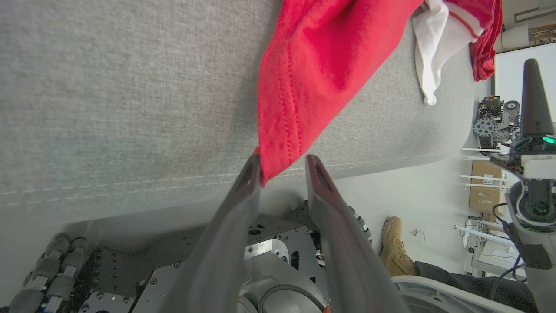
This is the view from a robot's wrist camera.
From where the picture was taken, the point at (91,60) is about 81 mm away.
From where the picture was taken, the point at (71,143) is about 85 mm away.
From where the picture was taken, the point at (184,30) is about 98 mm away.
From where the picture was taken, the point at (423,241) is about 1208 mm away.
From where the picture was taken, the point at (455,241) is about 1658 mm away.
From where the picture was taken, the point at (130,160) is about 100 mm away.
